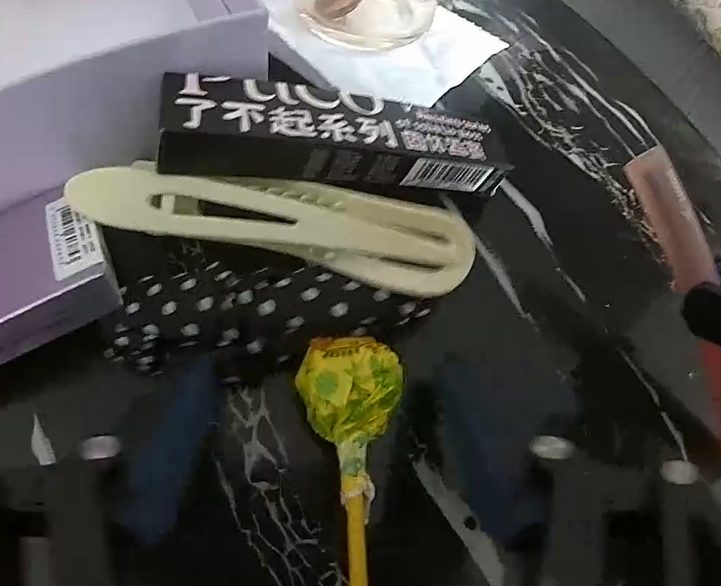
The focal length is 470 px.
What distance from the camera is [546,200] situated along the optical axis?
0.174m

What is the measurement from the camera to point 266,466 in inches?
4.63

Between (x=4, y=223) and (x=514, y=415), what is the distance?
170 millimetres

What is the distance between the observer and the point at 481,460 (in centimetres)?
12.7

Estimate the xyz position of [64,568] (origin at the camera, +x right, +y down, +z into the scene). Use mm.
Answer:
(-77, 80, 93)

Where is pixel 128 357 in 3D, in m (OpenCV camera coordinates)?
(-0.063, 0.019, 0.116)

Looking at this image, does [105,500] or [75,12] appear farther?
[75,12]

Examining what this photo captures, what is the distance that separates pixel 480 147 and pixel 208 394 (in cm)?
11.8

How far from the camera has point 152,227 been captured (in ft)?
0.387

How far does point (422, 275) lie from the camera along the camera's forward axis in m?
0.122

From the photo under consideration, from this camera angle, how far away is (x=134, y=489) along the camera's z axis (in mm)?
107

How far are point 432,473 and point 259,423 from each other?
5.0cm

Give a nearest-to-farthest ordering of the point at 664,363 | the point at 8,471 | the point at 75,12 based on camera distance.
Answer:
the point at 8,471 < the point at 664,363 < the point at 75,12

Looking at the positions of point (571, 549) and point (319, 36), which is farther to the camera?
point (319, 36)

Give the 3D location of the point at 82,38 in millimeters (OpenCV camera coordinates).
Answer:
(-136, -122, 173)

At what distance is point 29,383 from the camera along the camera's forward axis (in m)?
0.112

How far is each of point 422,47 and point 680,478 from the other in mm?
219

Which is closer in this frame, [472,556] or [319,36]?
[472,556]

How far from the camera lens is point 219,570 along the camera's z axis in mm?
103

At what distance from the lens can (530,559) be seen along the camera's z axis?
0.115 metres

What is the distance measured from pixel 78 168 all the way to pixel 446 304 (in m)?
0.125

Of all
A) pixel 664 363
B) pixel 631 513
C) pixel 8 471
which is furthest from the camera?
pixel 664 363

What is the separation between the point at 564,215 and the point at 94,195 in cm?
16.6
